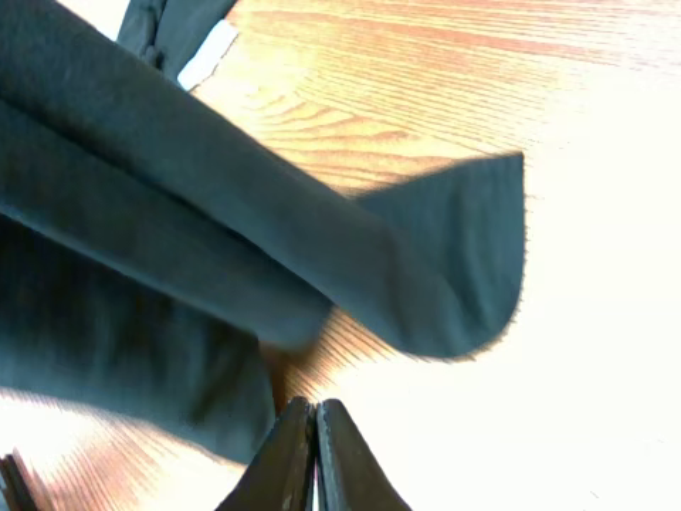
Which is the far one, the spot at (297, 80) or the spot at (667, 410)?
My answer is the spot at (297, 80).

Work out how far the spot at (403, 189) is from the spot at (444, 463). (in mm)
Straight line: 191 mm.

Could you estimate how far the spot at (444, 463) is from the camera? (in mm)
288 mm.

